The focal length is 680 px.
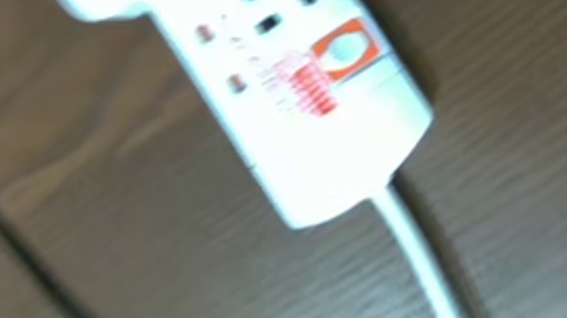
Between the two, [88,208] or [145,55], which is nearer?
[145,55]

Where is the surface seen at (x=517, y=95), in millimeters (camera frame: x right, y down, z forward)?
(84, -23, 247)

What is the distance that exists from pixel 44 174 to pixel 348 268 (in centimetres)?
14.0

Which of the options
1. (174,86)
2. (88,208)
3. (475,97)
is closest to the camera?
(475,97)

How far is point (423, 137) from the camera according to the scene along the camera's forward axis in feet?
0.845

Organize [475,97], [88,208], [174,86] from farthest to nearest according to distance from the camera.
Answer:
[88,208], [174,86], [475,97]

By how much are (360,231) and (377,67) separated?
0.225 ft

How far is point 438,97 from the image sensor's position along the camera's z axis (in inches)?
9.99

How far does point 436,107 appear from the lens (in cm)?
25.5

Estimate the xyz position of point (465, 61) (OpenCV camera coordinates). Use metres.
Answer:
(0.066, -0.036, 0.249)

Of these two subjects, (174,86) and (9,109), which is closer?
(174,86)

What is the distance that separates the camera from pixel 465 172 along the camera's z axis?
0.257m

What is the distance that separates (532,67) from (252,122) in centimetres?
10.2

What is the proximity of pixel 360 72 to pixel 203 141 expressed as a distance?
0.077 metres

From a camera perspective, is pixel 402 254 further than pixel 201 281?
No

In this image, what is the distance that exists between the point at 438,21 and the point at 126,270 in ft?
0.553

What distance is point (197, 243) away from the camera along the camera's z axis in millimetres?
290

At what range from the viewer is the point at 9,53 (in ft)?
0.968

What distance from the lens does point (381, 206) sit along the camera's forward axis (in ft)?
0.842

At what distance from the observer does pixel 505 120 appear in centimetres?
25.0

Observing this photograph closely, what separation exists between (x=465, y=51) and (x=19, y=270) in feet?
0.723

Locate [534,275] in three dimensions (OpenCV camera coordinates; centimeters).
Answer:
(9.2, 4.2, 25.8)

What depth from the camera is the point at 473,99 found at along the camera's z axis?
0.251m
